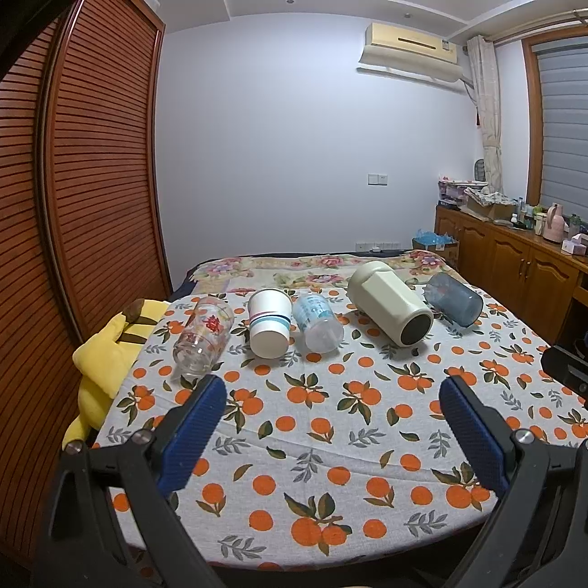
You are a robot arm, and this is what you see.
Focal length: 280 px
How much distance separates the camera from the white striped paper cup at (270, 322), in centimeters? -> 35.2 cm.
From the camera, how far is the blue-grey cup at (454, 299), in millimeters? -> 445 mm.
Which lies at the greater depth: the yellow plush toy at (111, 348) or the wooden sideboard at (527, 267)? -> The wooden sideboard.
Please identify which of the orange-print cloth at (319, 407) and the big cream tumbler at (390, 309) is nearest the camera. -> The orange-print cloth.
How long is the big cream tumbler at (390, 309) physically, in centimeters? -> 15.2 cm.
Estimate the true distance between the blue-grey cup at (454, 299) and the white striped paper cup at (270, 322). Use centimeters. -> 30.5 cm.
